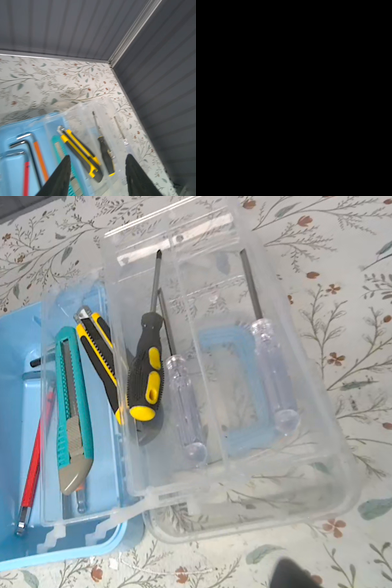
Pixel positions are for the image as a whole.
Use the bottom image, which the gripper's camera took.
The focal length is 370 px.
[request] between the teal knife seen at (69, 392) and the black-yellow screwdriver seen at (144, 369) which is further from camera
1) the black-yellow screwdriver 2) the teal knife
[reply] 2
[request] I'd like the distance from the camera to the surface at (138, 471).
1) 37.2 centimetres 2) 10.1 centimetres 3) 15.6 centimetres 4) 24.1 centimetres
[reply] 4
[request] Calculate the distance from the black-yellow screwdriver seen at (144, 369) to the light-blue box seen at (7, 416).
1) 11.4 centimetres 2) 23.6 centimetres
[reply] 2
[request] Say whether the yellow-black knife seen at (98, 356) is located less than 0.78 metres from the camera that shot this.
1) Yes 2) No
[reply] 1
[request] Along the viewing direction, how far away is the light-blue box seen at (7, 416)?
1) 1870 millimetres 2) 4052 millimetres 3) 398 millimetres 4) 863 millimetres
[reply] 3
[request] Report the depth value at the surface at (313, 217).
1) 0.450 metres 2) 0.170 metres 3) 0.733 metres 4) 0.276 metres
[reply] 1
